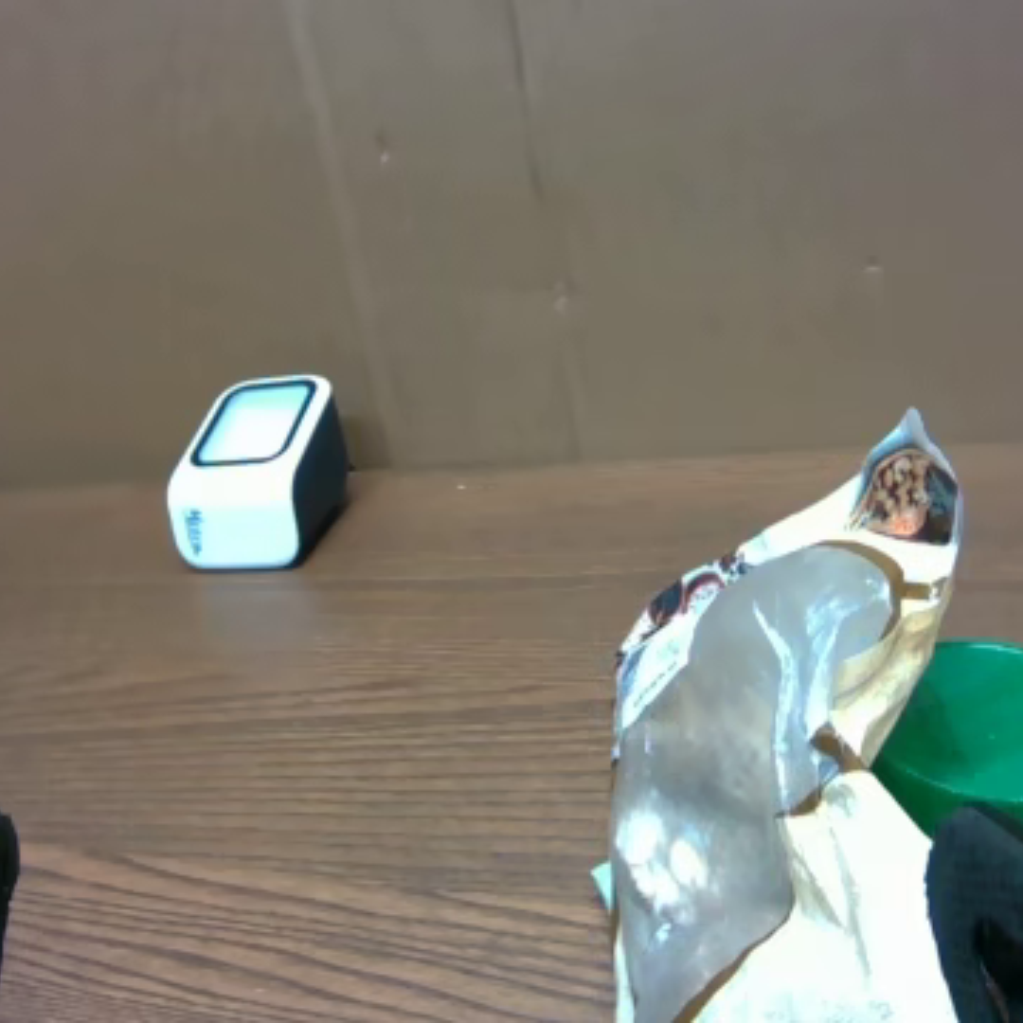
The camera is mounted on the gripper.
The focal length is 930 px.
With a horizontal ruler's zero at the left edge of the photo, which has the smaller reading, the green round lid or the scanner?
=> the scanner
Pushing the green round lid rightward: does that bring it nearer the image centre?
=> no
Suppose the scanner moved straight down the image without any sideways drift. Would it end up in the left half of the frame?
=> yes
For a loop over y counting down from height-1 in top-left-origin pixel coordinates, which is reached first, the green round lid or the scanner?
=> the green round lid
